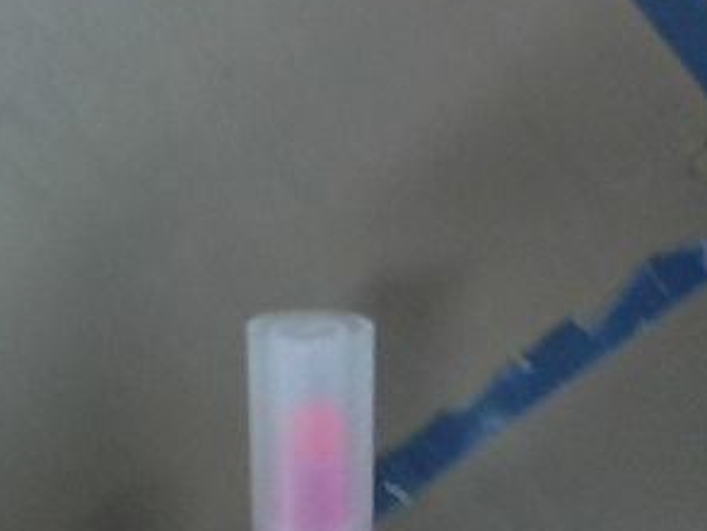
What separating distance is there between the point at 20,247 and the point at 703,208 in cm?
12.3

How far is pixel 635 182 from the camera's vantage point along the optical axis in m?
0.206

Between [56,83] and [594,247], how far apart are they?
0.331 ft

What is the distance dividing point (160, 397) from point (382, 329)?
0.043 metres

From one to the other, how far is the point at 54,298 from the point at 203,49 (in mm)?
53

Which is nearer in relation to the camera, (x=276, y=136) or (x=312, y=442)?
(x=312, y=442)

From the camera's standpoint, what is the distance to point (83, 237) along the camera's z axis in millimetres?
201

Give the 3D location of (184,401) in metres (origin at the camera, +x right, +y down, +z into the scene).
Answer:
(-0.032, 0.026, 0.208)

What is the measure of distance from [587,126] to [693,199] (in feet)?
0.076

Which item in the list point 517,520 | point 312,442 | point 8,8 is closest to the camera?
point 312,442

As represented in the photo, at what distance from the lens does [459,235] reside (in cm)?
20.6

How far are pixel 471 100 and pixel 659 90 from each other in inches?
1.28

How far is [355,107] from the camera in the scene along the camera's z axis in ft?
0.658

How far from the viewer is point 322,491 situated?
142 mm

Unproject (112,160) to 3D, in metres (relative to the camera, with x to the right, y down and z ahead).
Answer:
(-0.044, -0.019, 0.199)

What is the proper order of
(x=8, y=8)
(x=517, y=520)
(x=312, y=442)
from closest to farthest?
(x=312, y=442), (x=8, y=8), (x=517, y=520)

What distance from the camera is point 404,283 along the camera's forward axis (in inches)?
8.14

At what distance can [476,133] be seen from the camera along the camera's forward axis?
0.665ft

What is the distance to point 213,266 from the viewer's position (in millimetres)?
204

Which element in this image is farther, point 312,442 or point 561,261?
point 561,261

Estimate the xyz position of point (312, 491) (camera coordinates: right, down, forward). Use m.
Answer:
(-0.005, 0.029, 0.142)

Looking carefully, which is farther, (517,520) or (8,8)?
(517,520)

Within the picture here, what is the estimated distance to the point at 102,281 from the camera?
0.666ft
